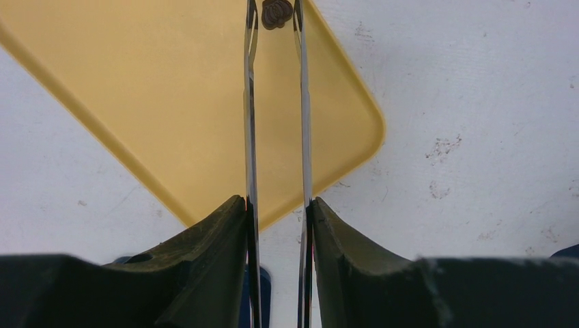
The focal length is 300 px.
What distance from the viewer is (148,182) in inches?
11.55

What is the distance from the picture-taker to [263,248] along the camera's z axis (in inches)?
13.08

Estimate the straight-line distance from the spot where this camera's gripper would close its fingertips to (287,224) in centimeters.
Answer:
17.8

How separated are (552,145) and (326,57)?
24.9 centimetres

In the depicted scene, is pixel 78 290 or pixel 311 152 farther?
pixel 311 152

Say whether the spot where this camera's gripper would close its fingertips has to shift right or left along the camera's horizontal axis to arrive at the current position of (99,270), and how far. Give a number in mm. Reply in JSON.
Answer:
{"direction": "left", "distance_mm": 21}

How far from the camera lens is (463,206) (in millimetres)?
320

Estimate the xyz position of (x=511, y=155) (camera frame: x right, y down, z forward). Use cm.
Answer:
(22.9, -1.3, 30.0)

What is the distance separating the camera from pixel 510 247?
1.121 feet

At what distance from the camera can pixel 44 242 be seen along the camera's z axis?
321 mm

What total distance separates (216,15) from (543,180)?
366 millimetres

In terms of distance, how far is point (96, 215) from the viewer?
0.31 meters

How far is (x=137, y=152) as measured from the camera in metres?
0.29

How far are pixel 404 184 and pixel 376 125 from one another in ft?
0.24

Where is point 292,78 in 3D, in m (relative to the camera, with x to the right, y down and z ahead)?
(0.004, -0.080, 0.264)

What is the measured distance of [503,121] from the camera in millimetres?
286

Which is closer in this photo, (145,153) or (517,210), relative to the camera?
(145,153)

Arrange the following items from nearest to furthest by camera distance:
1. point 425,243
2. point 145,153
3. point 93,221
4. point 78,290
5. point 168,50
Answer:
1. point 78,290
2. point 168,50
3. point 145,153
4. point 93,221
5. point 425,243

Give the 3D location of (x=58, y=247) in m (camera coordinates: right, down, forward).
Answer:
(-0.254, 0.089, 0.323)

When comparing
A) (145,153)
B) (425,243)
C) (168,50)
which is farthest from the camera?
(425,243)

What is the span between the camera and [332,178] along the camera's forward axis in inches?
11.75

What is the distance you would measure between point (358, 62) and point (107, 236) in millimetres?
315

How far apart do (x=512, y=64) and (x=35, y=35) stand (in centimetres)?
41.9

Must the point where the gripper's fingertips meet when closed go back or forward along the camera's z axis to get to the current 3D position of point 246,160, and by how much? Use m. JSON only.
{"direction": "forward", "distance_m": 0.141}

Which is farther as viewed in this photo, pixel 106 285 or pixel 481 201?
pixel 481 201

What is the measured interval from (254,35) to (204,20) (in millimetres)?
43

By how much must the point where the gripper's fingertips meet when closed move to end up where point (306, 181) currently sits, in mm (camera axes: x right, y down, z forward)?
(24, -3, 147)
